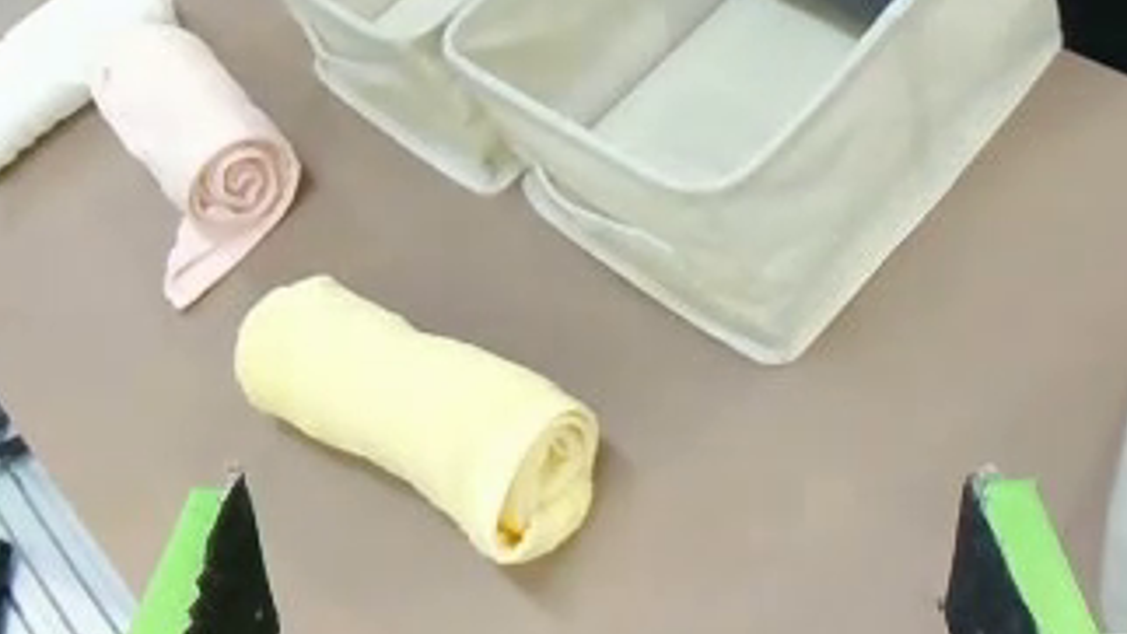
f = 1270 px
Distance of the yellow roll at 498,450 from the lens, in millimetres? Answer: 574 mm
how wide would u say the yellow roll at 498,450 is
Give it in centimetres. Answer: 7.5 cm
